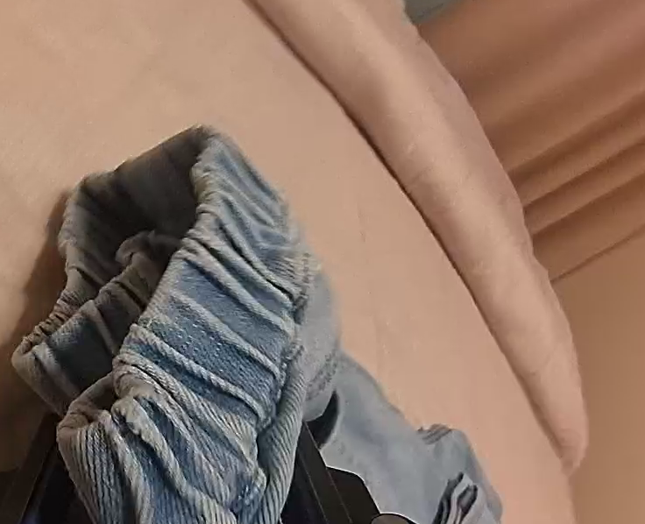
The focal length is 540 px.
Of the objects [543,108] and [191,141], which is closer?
[191,141]

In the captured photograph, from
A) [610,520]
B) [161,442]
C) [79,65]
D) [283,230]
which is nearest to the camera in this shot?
[161,442]

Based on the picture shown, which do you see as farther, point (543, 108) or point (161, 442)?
point (543, 108)

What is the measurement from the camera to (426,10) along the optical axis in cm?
110.1

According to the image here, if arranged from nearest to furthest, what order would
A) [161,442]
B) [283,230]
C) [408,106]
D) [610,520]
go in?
[161,442]
[283,230]
[408,106]
[610,520]

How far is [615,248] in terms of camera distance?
5.203 ft

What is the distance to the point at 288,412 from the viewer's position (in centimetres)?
9.7

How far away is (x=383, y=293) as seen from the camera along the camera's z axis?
0.36 meters

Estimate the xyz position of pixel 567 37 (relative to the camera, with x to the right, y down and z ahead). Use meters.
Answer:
(0.648, -0.547, 1.182)

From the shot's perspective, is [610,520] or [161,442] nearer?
[161,442]

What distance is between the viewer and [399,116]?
50.2 centimetres

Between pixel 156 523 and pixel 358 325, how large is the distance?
0.755 feet

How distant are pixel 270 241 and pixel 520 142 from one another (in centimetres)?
141.9

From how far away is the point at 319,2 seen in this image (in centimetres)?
43.0

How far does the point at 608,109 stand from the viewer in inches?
49.86

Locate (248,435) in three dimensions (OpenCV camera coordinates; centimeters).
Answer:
(-1.2, 3.0, 8.9)

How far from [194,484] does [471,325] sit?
1.724 feet

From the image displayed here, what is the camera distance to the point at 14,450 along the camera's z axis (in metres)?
0.10

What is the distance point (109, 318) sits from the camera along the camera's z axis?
0.11m

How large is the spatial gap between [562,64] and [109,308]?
1406mm

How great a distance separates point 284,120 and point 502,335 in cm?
46.3

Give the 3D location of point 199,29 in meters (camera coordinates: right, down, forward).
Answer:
(-0.067, -0.139, 0.295)

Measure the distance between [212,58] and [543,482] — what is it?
0.68 metres
